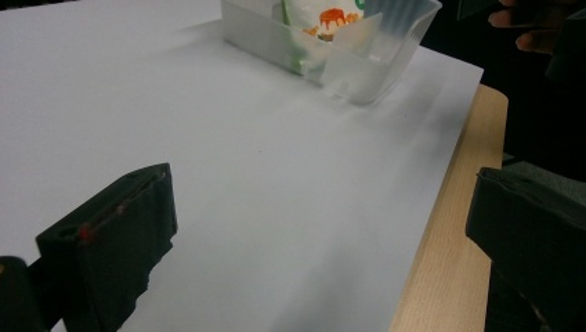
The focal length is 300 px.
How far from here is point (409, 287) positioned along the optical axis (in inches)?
7.98

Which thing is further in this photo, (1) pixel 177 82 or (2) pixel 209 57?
(2) pixel 209 57

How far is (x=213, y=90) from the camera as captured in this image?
0.30m

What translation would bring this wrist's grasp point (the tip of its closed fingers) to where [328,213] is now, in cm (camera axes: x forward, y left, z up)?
(9.9, -1.5, -2.6)

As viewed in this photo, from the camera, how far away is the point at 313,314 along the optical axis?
0.16 meters

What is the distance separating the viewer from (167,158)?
0.737 ft

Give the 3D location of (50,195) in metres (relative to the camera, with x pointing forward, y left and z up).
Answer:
(0.186, 0.152, -0.018)

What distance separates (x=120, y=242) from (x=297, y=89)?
28.4cm

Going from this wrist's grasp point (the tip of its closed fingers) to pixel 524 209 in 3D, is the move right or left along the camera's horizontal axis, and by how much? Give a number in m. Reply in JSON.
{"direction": "right", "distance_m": 0.042}

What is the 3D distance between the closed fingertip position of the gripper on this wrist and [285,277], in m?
0.08

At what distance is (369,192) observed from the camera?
0.23m

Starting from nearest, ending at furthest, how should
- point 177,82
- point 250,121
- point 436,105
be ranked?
point 250,121 < point 177,82 < point 436,105

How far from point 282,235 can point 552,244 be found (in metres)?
0.15

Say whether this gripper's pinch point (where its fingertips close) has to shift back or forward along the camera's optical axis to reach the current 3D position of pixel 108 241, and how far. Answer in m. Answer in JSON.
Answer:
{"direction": "back", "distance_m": 0.050}

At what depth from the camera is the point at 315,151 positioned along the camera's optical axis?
259 millimetres

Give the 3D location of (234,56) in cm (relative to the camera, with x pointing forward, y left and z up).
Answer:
(36.2, 7.1, 13.3)

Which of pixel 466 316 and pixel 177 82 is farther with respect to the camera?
pixel 177 82

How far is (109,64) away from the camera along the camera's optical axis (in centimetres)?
30.3

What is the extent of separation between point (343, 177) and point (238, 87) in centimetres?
15.0

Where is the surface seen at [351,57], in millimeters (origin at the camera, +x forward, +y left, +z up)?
(292, -57, 106)

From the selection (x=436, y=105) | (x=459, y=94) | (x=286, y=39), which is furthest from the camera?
(x=459, y=94)

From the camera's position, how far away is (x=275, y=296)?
164 mm

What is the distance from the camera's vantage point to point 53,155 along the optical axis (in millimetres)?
209

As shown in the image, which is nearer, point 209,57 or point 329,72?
point 329,72

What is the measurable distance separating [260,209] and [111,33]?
30.4 centimetres

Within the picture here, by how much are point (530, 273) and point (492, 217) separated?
1.4cm

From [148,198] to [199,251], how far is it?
0.11 meters
